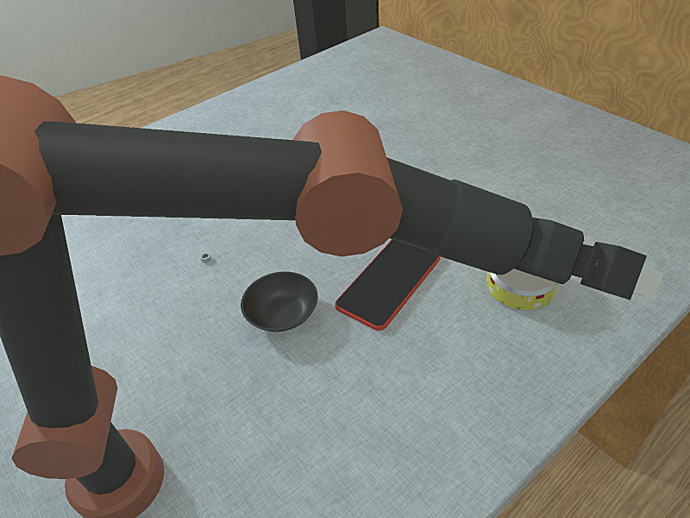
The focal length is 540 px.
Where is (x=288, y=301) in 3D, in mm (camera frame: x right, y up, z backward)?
(-72, -55, -698)

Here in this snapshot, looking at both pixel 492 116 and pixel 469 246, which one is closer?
pixel 469 246

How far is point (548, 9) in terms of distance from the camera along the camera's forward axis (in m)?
0.958

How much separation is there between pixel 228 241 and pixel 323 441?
1.142ft

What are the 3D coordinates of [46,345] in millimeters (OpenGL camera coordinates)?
(-194, -56, -354)

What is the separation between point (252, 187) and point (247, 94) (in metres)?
0.865

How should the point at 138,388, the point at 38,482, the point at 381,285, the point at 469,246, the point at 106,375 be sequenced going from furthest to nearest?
the point at 381,285 → the point at 138,388 → the point at 38,482 → the point at 106,375 → the point at 469,246

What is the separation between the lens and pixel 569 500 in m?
1.381

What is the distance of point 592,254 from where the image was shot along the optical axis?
1.142 feet

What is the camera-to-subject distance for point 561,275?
0.356 m

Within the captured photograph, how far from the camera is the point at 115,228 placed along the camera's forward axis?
2.736 feet

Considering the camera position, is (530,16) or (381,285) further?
(530,16)

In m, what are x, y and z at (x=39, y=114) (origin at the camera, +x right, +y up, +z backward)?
(-0.159, 0.075, -0.283)

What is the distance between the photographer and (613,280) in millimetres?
340

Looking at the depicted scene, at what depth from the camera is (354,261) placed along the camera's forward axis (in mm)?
747

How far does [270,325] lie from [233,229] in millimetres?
205

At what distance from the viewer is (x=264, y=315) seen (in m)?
0.684

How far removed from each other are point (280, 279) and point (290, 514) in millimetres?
290

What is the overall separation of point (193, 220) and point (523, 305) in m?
0.495

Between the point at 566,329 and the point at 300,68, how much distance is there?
0.812 meters

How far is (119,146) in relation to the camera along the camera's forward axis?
28.6 cm

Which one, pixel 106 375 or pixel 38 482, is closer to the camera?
pixel 106 375

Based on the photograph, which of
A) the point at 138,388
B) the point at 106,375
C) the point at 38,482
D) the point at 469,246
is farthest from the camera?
the point at 138,388
